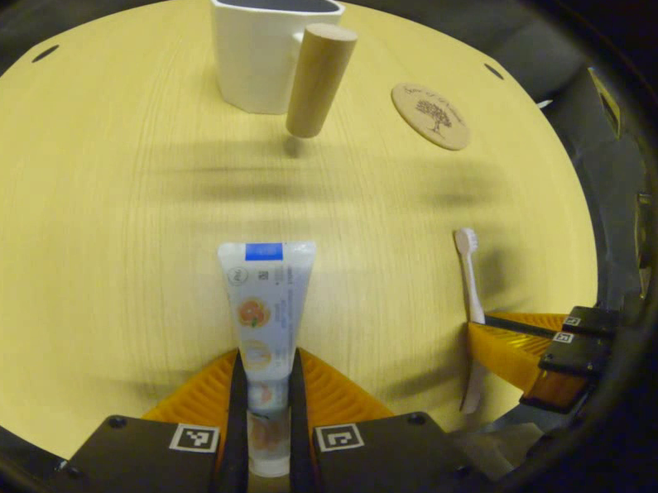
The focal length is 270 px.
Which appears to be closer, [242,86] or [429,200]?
[242,86]

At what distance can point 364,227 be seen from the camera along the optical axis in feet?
0.533

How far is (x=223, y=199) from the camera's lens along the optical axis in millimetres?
140

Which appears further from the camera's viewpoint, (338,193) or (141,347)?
(338,193)

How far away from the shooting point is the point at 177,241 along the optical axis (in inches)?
5.06

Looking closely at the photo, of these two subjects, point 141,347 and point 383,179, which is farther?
point 383,179

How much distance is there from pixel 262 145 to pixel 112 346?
171 mm

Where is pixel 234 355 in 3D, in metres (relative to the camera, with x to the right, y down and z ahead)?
(-0.046, 0.065, 0.120)

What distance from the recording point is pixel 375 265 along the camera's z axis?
0.160 metres

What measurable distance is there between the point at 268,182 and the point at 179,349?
0.122 meters

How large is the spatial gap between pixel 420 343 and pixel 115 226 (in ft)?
0.698

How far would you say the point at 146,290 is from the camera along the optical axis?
118mm

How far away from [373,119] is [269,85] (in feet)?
0.289

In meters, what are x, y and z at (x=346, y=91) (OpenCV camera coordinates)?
(0.022, -0.142, 0.182)

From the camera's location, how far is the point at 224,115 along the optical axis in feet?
0.489

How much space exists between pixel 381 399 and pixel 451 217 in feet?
0.503

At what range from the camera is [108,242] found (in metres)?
0.115

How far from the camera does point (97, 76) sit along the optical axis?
4.70 inches

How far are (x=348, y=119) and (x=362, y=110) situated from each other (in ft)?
0.067

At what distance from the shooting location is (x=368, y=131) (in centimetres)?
17.9

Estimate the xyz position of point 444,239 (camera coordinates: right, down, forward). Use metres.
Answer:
(0.086, -0.006, 0.181)
